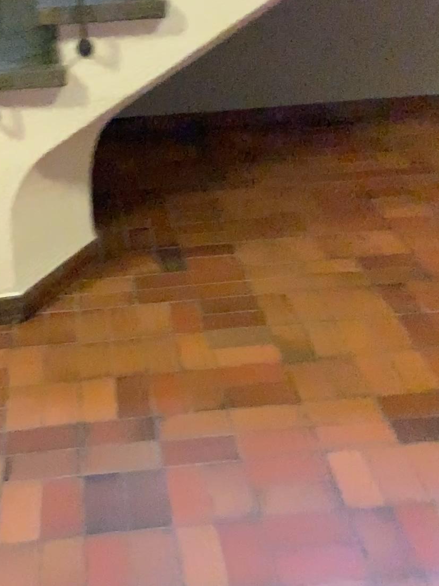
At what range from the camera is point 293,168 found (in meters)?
3.87

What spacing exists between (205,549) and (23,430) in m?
0.64

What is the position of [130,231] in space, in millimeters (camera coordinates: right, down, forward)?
(-352, -240, 3293)

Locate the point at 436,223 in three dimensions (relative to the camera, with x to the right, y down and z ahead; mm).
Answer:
(837, -268, 3341)

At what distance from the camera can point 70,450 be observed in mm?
2164

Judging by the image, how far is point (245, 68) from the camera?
166 inches

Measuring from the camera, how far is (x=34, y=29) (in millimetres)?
2366

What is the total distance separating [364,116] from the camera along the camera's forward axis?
4424mm

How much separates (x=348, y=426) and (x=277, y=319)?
0.56m

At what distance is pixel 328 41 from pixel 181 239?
1621 mm

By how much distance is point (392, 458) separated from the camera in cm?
215

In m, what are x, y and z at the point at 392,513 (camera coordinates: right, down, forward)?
(0.40, 0.51, 1.97)

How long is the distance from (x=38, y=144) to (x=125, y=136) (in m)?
1.75

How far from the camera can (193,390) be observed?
2391 millimetres

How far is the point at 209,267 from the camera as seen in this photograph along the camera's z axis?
9.96 feet

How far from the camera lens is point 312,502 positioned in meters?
2.01
